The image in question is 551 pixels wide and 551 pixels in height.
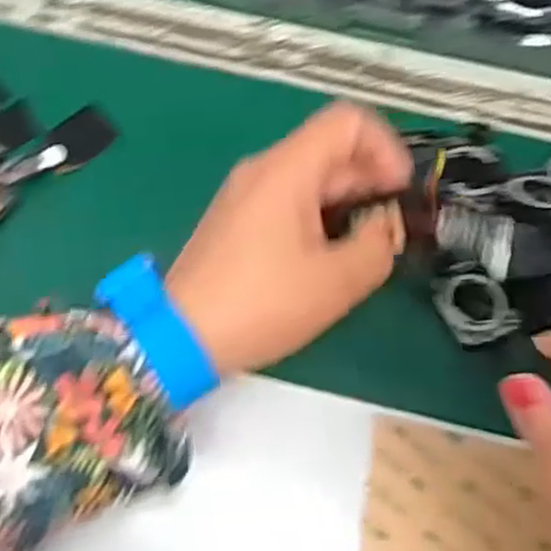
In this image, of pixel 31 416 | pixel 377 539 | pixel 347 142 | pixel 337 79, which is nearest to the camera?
pixel 31 416

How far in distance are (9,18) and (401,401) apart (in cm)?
30.6

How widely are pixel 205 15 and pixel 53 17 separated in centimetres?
9.1

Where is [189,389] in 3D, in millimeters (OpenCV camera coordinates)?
(-31, 40, 267)

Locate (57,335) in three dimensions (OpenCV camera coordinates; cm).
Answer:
(-7.5, 2.1, 25.2)

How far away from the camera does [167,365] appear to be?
0.262 m

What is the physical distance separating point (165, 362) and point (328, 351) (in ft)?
0.523

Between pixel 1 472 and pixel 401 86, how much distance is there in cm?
30.3

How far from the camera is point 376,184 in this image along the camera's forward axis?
0.305 metres

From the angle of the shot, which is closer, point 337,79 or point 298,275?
point 298,275

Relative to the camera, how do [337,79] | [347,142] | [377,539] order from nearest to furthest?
[347,142] → [377,539] → [337,79]

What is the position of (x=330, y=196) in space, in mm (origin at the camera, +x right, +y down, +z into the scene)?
(21, -32, 303)

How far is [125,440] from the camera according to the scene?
260 mm

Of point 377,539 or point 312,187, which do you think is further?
point 377,539

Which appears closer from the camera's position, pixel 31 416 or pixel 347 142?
pixel 31 416

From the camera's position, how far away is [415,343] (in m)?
0.402

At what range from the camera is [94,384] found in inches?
10.03

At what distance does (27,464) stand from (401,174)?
0.592 feet

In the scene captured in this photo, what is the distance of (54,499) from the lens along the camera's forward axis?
26.3 cm

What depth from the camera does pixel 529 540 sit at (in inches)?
13.78

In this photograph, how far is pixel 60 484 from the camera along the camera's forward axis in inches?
10.36

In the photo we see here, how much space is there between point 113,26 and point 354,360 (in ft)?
0.764

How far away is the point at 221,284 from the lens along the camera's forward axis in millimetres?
264
